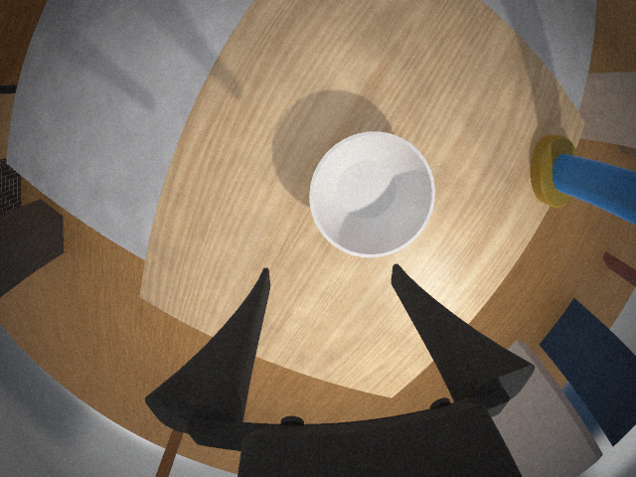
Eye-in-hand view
camera to the bowl seen at (372, 194) distance pls
In millimeters, please. No need to be exact. 233 mm.
Along the optical axis, what's the offset from the surface at (493, 263) to the surface at (151, 333)? In millimeters, please. No need to be exact. 1251 mm.
What's the camera's distance to the surface at (454, 86)? In millimeters, please. No need to be exact. 196 mm.
If you measured from the camera, would the surface at (119, 319) or the surface at (189, 41) be closer? The surface at (189, 41).
